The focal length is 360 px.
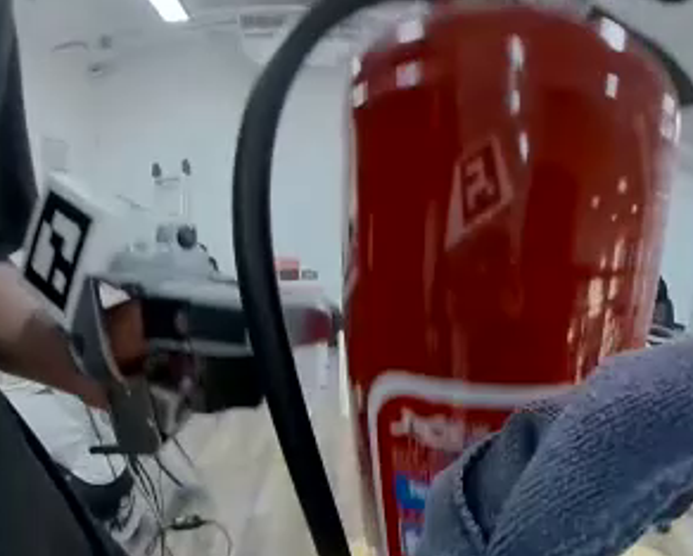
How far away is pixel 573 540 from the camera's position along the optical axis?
0.051 m

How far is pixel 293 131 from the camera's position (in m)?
4.306

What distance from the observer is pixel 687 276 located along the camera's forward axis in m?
3.882

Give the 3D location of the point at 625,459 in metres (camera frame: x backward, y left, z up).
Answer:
(-0.049, -0.053, -0.034)

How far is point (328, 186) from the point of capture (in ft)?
14.381

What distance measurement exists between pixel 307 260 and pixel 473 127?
441.3 centimetres

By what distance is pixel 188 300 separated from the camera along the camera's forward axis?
0.206m

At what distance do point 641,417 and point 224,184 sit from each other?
4709mm

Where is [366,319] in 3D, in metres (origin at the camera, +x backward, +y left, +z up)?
(-0.123, -0.006, -0.014)

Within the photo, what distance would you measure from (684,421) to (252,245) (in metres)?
0.133

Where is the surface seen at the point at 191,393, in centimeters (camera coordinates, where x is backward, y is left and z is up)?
(-24.1, 10.6, -6.9)

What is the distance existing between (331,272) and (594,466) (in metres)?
4.458

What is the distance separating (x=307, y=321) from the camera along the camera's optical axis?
0.209 metres

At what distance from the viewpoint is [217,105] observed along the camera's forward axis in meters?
4.295

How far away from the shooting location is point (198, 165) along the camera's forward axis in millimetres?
4374

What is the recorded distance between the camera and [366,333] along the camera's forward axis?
0.405ft
